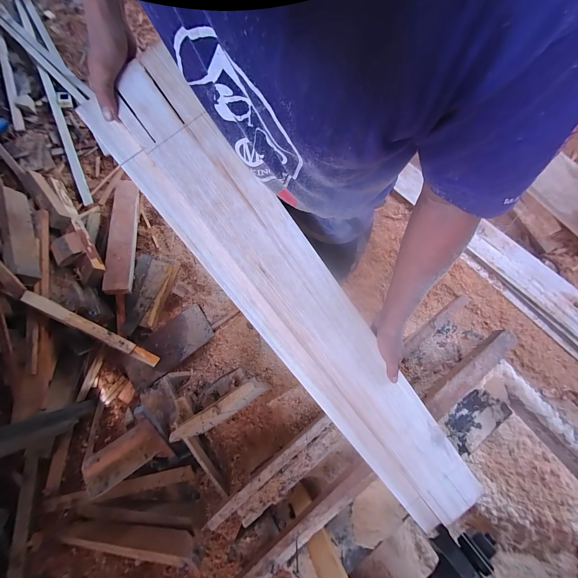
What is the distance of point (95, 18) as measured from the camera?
33.3 centimetres

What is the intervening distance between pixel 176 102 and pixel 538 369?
5.256 feet

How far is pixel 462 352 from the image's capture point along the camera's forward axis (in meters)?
0.719

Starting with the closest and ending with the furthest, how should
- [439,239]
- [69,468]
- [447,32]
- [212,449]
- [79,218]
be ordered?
[447,32] → [439,239] → [212,449] → [69,468] → [79,218]

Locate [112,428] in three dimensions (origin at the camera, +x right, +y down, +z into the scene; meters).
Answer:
(-0.782, 0.621, 1.101)

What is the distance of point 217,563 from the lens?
75.9 cm

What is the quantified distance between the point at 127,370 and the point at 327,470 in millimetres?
998

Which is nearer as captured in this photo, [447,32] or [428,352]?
[447,32]

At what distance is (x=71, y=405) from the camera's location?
42.45 inches

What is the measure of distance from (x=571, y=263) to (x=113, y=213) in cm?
229.4

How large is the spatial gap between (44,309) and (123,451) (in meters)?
0.689

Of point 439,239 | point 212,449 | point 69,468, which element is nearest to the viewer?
point 439,239

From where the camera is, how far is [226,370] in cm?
114.3

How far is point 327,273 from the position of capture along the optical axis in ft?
1.489

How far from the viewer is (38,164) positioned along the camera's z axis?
4.924 feet

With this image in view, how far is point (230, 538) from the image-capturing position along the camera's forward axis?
77.6 centimetres

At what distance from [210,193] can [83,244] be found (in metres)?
1.180

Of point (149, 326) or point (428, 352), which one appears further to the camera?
point (149, 326)

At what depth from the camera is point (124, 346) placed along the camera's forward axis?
1082 millimetres

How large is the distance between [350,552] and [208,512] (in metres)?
0.452

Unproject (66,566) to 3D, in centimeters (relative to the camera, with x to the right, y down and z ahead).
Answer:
(-88.3, 110.1, 98.5)

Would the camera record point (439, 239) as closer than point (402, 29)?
No

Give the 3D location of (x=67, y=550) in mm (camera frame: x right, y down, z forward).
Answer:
(-906, 1069, 1015)
